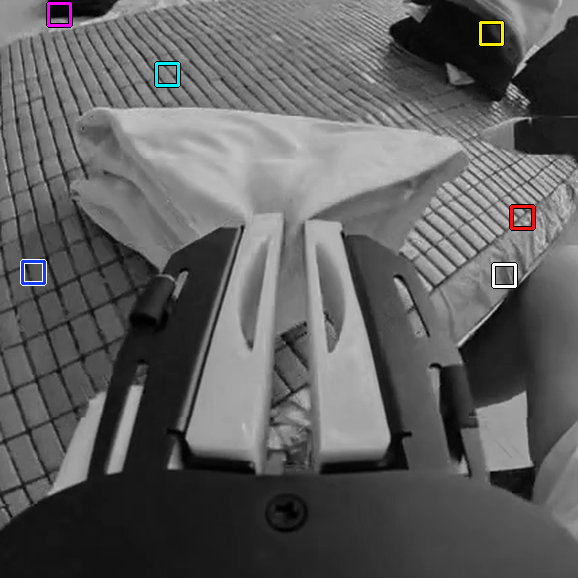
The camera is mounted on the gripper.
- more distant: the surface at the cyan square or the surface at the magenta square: the surface at the magenta square
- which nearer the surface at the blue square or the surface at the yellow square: the surface at the blue square
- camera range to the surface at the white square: 54 centimetres
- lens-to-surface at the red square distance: 58 centimetres
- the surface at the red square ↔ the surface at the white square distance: 13 centimetres
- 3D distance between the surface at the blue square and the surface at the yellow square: 100 centimetres
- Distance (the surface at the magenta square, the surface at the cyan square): 52 centimetres
